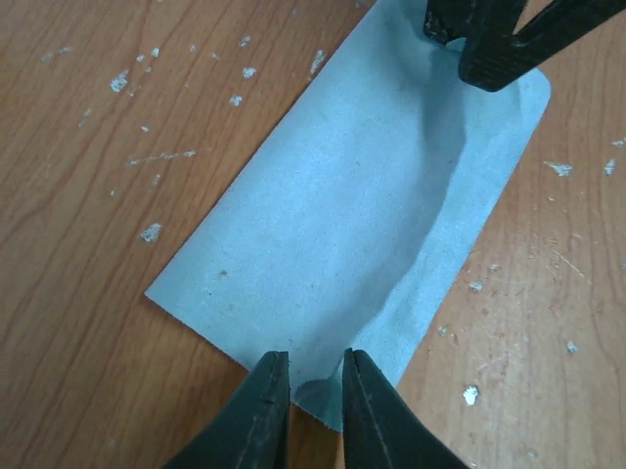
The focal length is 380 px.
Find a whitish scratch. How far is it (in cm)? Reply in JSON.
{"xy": [563, 170], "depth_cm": 12.6}
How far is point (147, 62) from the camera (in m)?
0.132
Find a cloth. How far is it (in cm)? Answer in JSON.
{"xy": [337, 241], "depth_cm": 11.4}
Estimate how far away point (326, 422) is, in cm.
9.9
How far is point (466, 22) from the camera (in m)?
0.132
